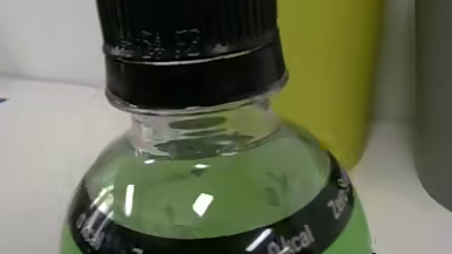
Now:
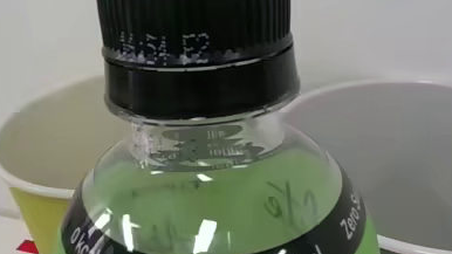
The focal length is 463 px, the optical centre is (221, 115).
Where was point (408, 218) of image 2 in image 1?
out of view
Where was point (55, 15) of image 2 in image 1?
out of view
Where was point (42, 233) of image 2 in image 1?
out of view
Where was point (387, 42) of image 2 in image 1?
out of view
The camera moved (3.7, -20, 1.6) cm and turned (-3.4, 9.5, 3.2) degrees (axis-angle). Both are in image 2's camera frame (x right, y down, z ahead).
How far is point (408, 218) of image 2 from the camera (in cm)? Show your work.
In image 1: out of view, so can't triangulate
Depth ≈ 38.9 cm
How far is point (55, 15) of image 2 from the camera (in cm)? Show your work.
In image 1: out of view, so can't triangulate
Depth ≈ 44.7 cm
